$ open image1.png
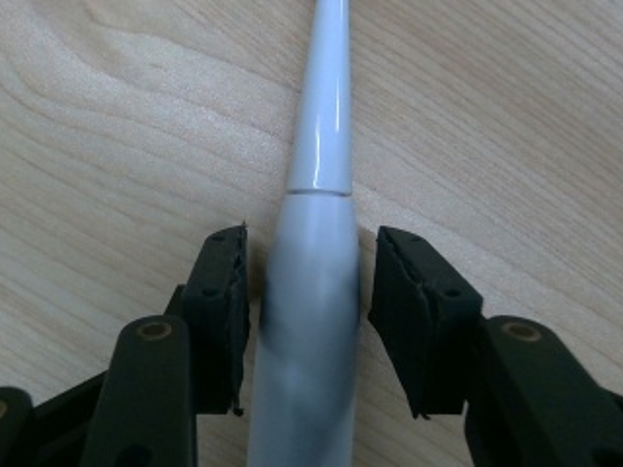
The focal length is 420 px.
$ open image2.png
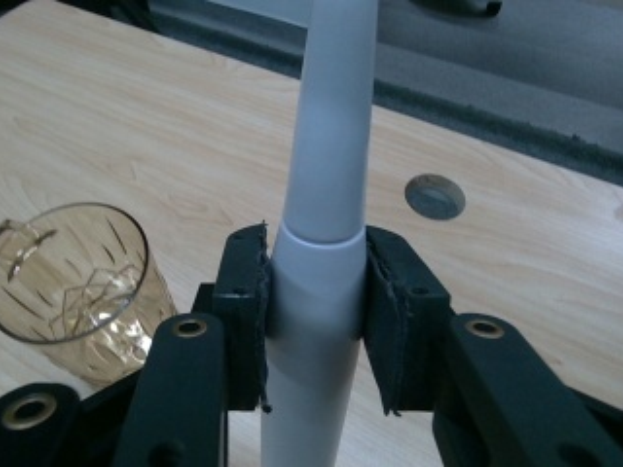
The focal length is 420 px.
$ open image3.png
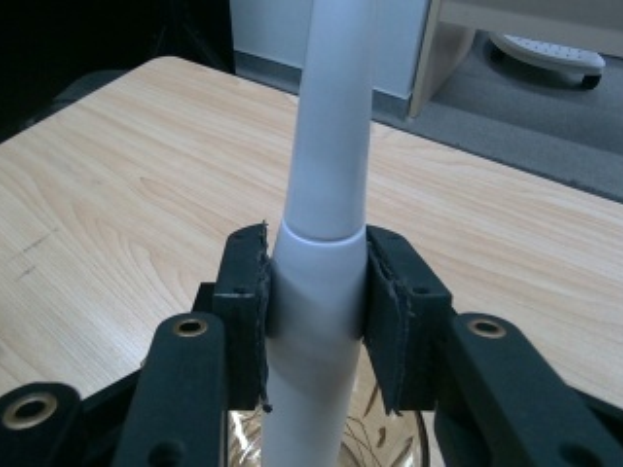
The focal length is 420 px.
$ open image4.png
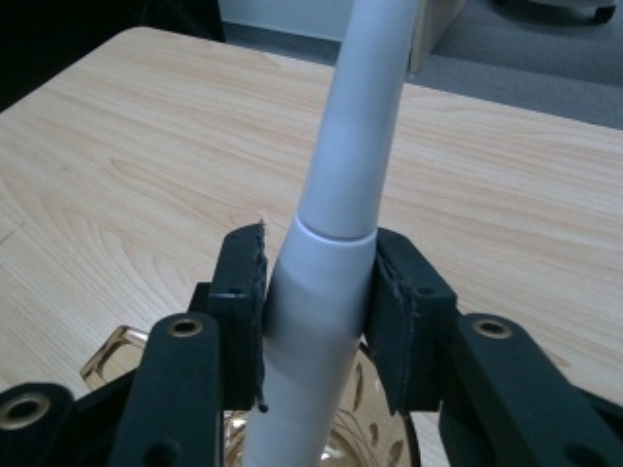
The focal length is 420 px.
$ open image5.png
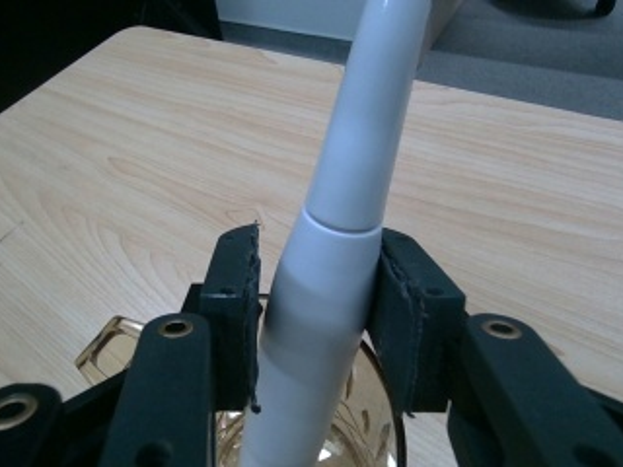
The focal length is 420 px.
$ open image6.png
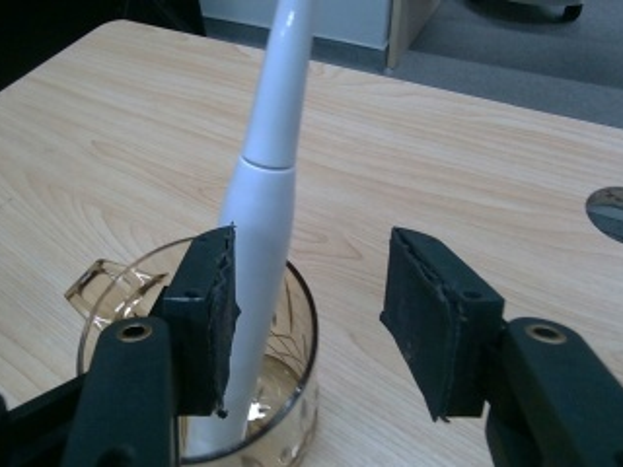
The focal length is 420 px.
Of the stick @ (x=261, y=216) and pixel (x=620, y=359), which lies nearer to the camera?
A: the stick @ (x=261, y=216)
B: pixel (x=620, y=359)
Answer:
A
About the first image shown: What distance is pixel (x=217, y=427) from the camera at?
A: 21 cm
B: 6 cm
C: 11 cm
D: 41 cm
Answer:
C
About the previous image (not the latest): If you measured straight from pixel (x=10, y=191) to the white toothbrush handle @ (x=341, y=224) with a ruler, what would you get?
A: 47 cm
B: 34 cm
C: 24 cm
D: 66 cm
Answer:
B
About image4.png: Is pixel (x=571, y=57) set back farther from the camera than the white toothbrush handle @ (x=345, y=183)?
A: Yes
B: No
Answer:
A
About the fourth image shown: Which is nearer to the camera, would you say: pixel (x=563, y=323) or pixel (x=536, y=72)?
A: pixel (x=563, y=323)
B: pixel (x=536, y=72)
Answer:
A
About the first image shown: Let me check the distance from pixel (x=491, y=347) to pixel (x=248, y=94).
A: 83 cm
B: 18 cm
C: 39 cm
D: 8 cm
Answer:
D
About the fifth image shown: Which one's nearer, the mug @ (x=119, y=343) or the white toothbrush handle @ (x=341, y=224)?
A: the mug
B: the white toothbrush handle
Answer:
B
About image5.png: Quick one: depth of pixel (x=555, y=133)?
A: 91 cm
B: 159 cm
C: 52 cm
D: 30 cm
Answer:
D
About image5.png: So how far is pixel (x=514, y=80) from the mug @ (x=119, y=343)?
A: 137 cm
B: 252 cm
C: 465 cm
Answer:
A
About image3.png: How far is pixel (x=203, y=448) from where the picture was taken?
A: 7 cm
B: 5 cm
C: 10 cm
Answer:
B
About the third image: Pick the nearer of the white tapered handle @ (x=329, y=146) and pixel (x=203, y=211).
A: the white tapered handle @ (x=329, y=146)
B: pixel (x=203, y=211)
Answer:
A
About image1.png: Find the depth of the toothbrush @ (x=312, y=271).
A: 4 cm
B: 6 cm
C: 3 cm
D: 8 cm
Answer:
D
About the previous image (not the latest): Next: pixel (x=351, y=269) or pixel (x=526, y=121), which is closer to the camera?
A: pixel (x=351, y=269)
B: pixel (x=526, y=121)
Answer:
A
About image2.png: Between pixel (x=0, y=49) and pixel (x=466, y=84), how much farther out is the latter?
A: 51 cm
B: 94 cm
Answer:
B
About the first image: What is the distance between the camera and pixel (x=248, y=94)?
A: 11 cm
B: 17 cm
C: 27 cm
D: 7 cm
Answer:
A
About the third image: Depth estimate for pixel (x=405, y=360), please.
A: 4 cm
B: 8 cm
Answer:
B
